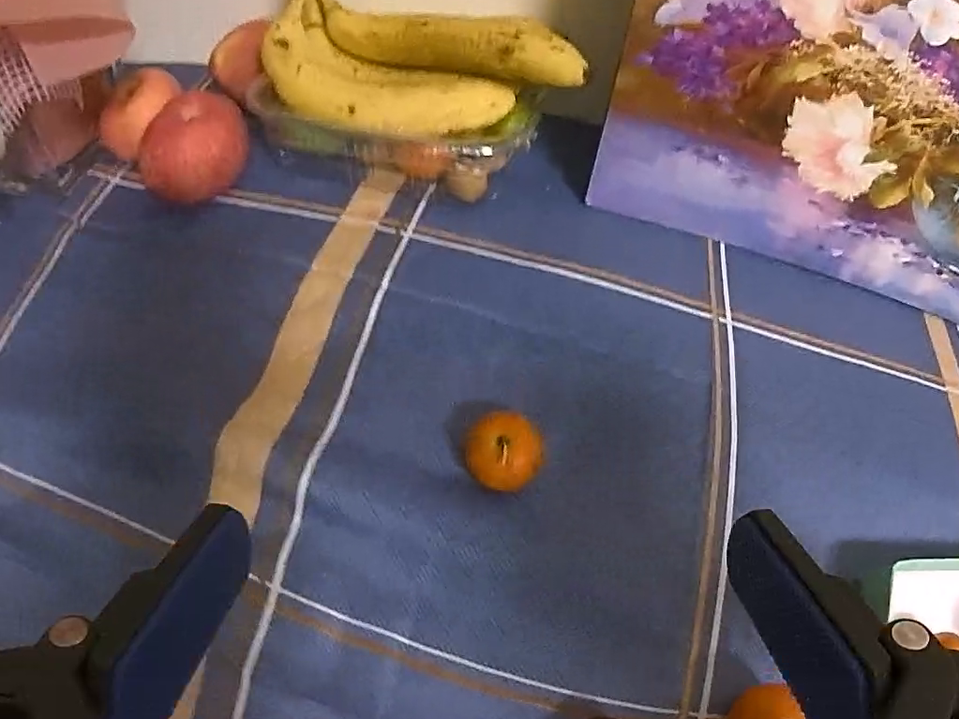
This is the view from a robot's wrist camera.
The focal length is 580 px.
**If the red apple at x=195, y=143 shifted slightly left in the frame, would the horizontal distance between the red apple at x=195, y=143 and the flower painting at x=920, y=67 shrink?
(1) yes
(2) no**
2

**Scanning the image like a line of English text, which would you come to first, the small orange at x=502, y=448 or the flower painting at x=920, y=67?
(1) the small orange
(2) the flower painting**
1

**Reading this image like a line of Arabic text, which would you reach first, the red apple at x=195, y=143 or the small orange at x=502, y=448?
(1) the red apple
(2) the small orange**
2

